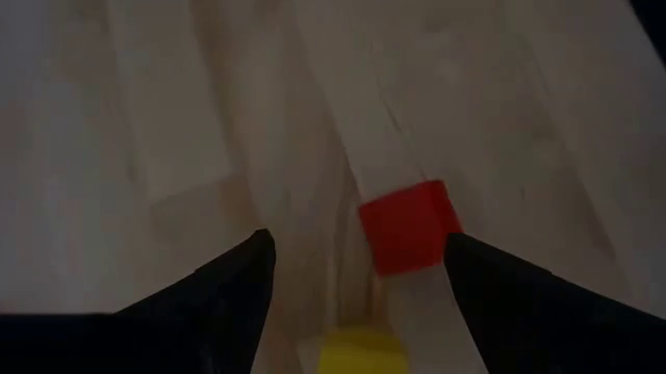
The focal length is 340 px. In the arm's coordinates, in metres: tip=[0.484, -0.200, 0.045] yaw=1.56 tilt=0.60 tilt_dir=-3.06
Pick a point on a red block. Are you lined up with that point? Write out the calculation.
Red block: pixel (409, 225)
Spot straight below the gripper: (365, 255)
Error right in the image ~ 0.016 m
Error up in the image ~ 0.009 m
Image right, in the arm's axes = (cos(yaw), sin(yaw)) = (cos(1.56), sin(1.56)) = (0.011, 1.000)
Image up, in the arm's axes = (-sin(yaw), cos(yaw)) = (-1.000, 0.011)
Move = error right * image right + error up * image up = 0.016 * (0.011, 1.000) + 0.009 * (-1.000, 0.011) = (-0.009, 0.016) m
New position = tip + move = (0.484, -0.200) + (-0.009, 0.016) = (0.475, -0.184) m
Length of the move = sqrt((-0.009)**2 + 0.016**2) = 0.018 m
Lined up (within 0.02 m)? 0.018 < 0.02, so yes
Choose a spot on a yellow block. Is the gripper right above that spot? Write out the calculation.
Yellow block: pixel (358, 351)
Spot straight below the gripper: (365, 255)
Error right in the image ~ -0.004 m
Error up in the image ~ -0.033 m
Image right, in the arm's axes = (cos(yaw), sin(yaw)) = (cos(1.56), sin(1.56)) = (0.011, 1.000)
Image up, in the arm's axes = (-sin(yaw), cos(yaw)) = (-1.000, 0.011)
Move = error right * image right + error up * image up = -0.004 * (0.011, 1.000) + (-0.033) * (-1.000, 0.011) = (0.033, -0.004) m
New position = tip + move = (0.484, -0.200) + (0.033, -0.004) = (0.517, -0.204) m
Length of the move = sqrt(0.033**2 + (-0.004)**2) = 0.033 m
Lined up (within 0.02 m)? 0.033 >= 0.02, so no
